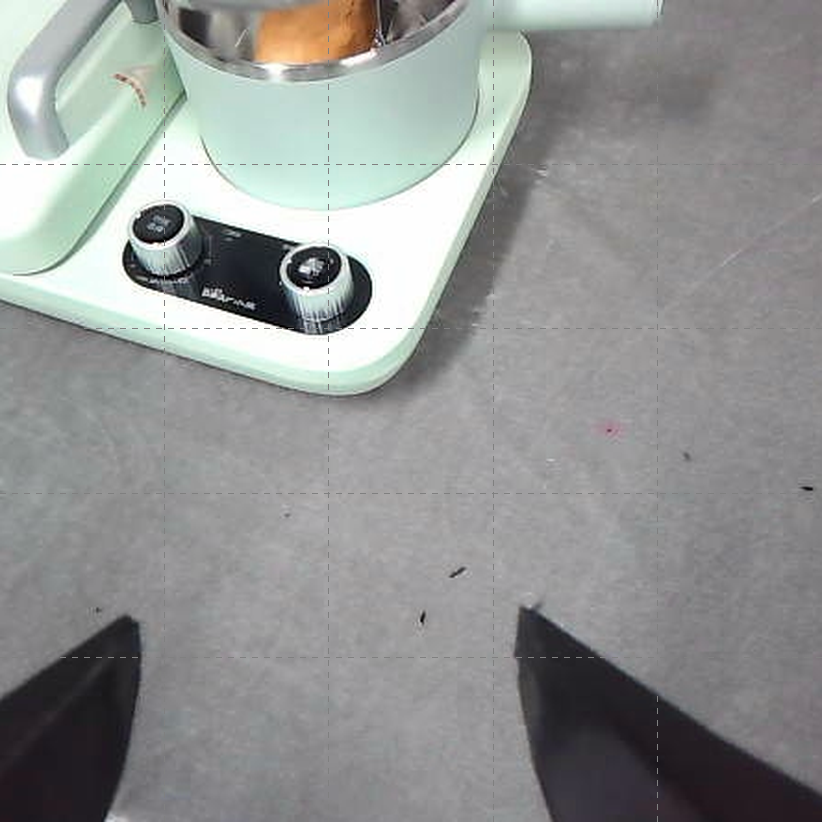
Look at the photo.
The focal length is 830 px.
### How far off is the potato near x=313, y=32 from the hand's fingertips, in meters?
Approximately 0.337 m.

